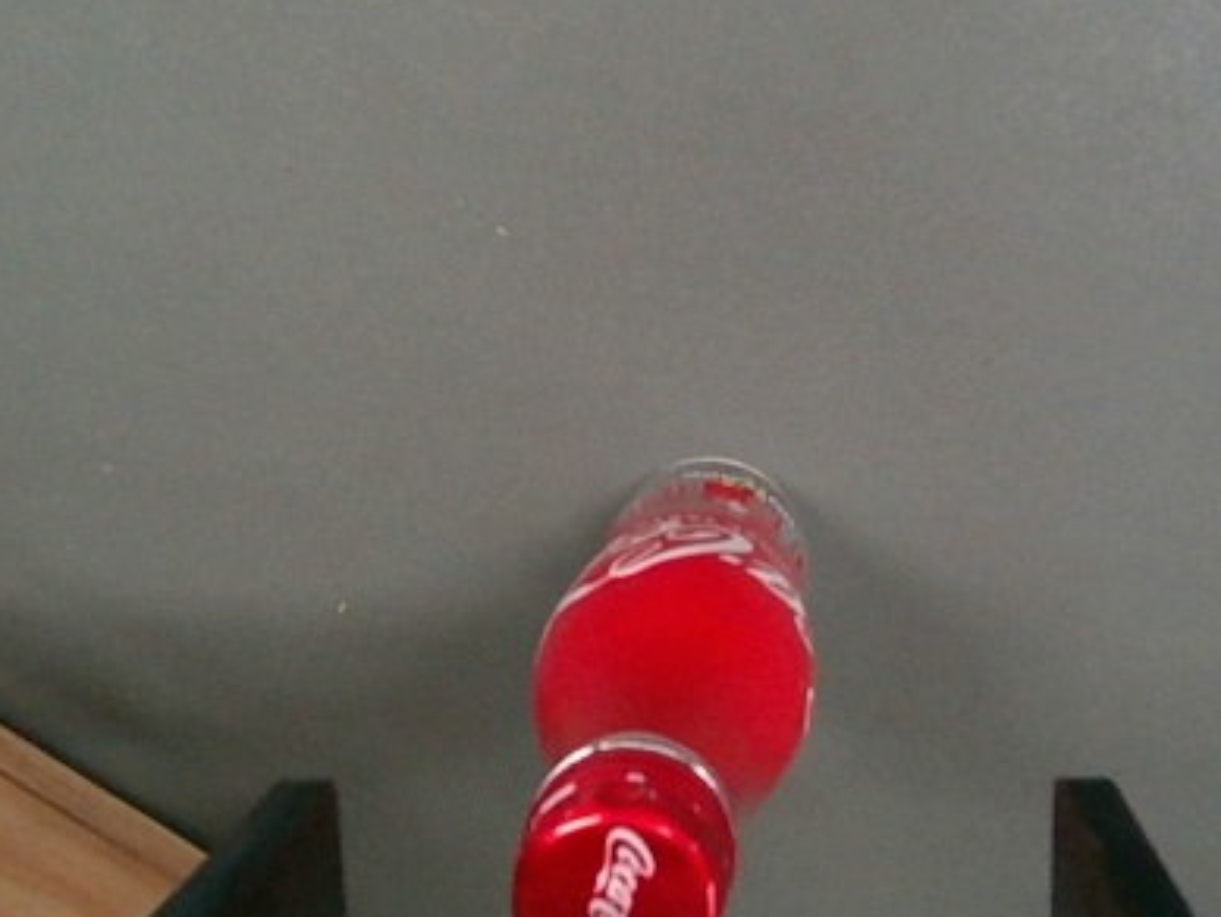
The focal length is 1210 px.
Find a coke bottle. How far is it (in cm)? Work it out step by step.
Location: (676, 651)
Edges: (533, 716), (799, 743)
Size in pixels = √((799 − 533)² + (743 − 716)²) = 267 px
True size ≈ 4.6 cm
Depth = focal length × true size ÷ size in pixels = 1210 × 4.6 ÷ 267 = 20.8 cm
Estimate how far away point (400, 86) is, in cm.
31.8
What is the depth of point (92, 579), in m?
0.336
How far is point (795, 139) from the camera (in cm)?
32.0
